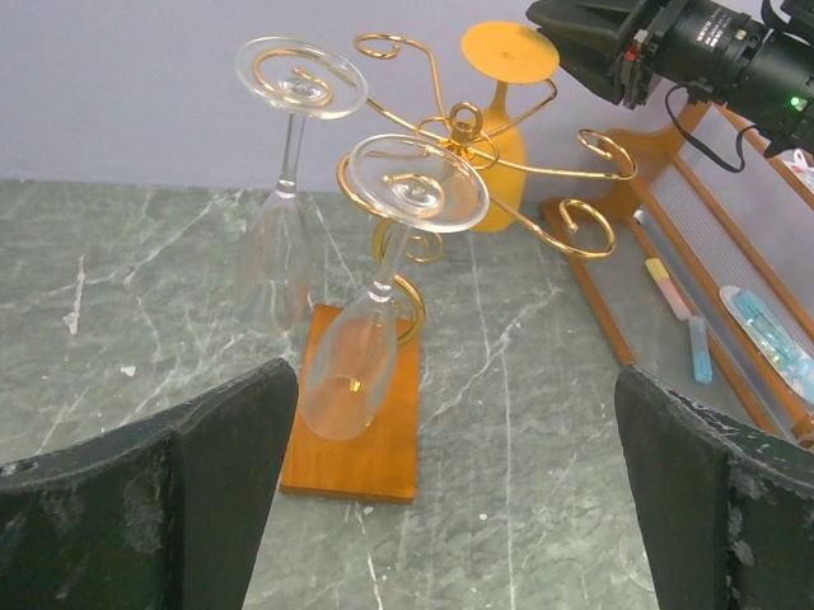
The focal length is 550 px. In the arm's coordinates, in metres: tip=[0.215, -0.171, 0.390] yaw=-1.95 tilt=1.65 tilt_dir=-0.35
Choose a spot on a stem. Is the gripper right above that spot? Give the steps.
Stem: pixel (296, 120)
Going straight down, the gripper lands: below the picture
Gap right in the picture ≈ -0.082 m
Gap up in the picture ≈ 0.195 m
Picture right, in the arm's axes = (cos(yaw), sin(yaw)) = (cos(-1.95), sin(-1.95)) = (-0.370, -0.929)
Picture up, in the arm's axes = (-sin(yaw), cos(yaw)) = (0.929, -0.370)
Move = gap right × picture right + gap up × picture up = -0.082 × (-0.370, -0.929) + 0.195 × (0.929, -0.370) = (0.211, 0.004) m
New position = tip + move = (0.215, -0.171) + (0.211, 0.004) = (0.426, -0.167) m
Length of the move = √(0.211² + 0.004²) = 0.211 m
Lined up (within 0.02 m)? 0.211 ≥ 0.02, so no
